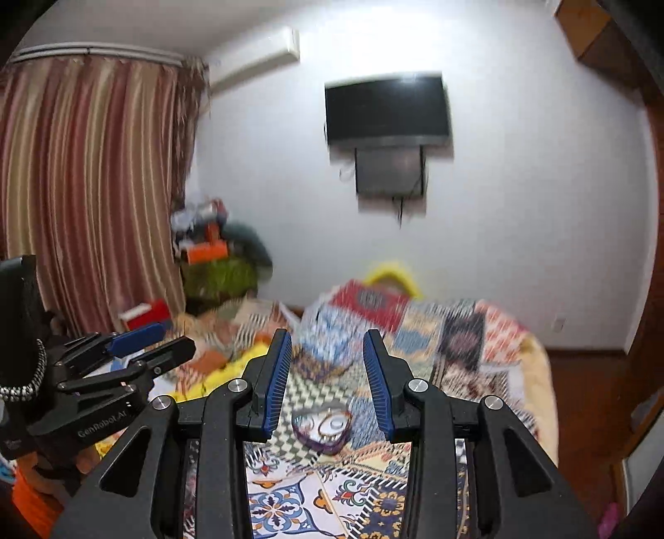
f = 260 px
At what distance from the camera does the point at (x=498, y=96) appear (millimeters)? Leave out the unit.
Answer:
938
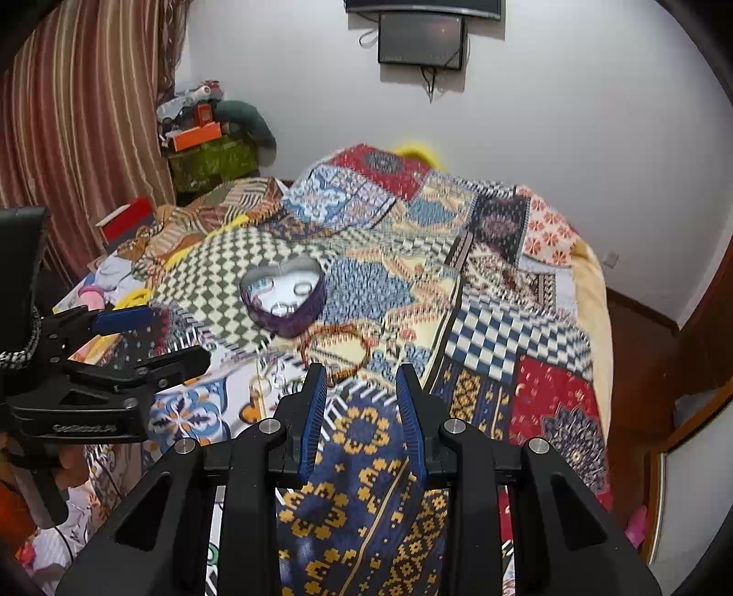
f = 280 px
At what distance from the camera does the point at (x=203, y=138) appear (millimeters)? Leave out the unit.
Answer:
1185
